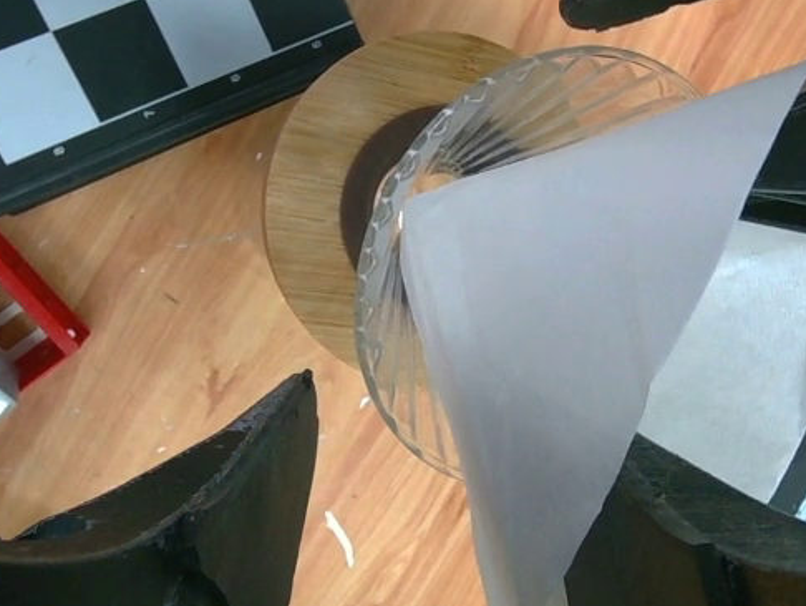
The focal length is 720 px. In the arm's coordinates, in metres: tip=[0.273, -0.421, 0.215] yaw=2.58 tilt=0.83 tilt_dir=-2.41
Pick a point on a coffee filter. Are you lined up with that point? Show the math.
Coffee filter: pixel (586, 283)
Going straight down, the gripper lands at: (432, 389)
Gap right in the image ≈ 0.011 m
Gap up in the image ≈ 0.024 m
Image right, in the arm's axes = (cos(yaw), sin(yaw)) = (cos(2.58), sin(2.58)) = (-0.846, 0.533)
Image up, in the arm's axes = (-sin(yaw), cos(yaw)) = (-0.533, -0.846)
Move = gap right × image right + gap up × image up = 0.011 × (-0.846, 0.533) + 0.024 × (-0.533, -0.846) = (-0.022, -0.014) m
Goal = tip + move = (0.273, -0.421) + (-0.022, -0.014) = (0.251, -0.435) m
Distance to move = √((-0.022)² + (-0.014)²) = 0.026 m
Lined up (within 0.02 m)? 0.026 ≥ 0.02, so no
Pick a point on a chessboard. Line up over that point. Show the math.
Chessboard: pixel (72, 19)
Going straight down, the gripper lands at: (432, 389)
Gap right in the image ≈ -0.092 m
Gap up in the image ≈ 0.107 m
Image right, in the arm's axes = (cos(yaw), sin(yaw)) = (cos(2.58), sin(2.58)) = (-0.846, 0.533)
Image up, in the arm's axes = (-sin(yaw), cos(yaw)) = (-0.533, -0.846)
Move = gap right × image right + gap up × image up = -0.092 × (-0.846, 0.533) + 0.107 × (-0.533, -0.846) = (0.021, -0.140) m
Goal = tip + move = (0.273, -0.421) + (0.021, -0.140) = (0.294, -0.561) m
Distance to move = √(0.021² + (-0.140)²) = 0.142 m
Lined up already (within 0.02 m)? 0.142 ≥ 0.02, so no
